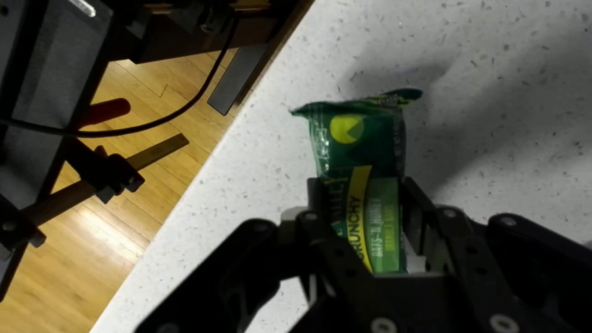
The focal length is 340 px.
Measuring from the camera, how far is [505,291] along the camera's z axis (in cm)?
7.8

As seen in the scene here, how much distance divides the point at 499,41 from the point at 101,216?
1650 mm

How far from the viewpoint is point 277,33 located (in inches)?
38.19

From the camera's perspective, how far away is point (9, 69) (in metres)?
0.228

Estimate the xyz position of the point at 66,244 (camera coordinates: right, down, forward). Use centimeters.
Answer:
(-109.6, 38.7, 159.0)

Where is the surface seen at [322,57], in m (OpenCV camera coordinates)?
(0.012, -0.055, 0.177)

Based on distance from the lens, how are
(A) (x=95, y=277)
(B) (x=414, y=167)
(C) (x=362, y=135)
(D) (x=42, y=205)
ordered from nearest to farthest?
(C) (x=362, y=135), (B) (x=414, y=167), (D) (x=42, y=205), (A) (x=95, y=277)

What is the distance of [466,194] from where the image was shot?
0.188 m

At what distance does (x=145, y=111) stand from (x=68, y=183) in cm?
54.5

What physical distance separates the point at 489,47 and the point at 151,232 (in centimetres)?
151.6

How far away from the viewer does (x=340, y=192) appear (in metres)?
0.154

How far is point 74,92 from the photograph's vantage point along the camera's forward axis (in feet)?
0.779

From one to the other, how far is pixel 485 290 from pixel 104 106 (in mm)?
424

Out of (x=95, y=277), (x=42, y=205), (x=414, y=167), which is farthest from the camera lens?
(x=95, y=277)

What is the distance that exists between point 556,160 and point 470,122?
0.153 feet

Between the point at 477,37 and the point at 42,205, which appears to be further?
the point at 42,205

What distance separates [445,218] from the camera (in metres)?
0.119

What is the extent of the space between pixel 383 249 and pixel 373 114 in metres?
0.063

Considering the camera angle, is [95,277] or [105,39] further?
[95,277]

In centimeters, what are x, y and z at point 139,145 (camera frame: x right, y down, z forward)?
(-60.6, -6.4, 128.6)

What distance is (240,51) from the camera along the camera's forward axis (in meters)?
1.012

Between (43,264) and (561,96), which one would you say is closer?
(561,96)

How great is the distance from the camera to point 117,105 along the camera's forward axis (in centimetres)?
40.9
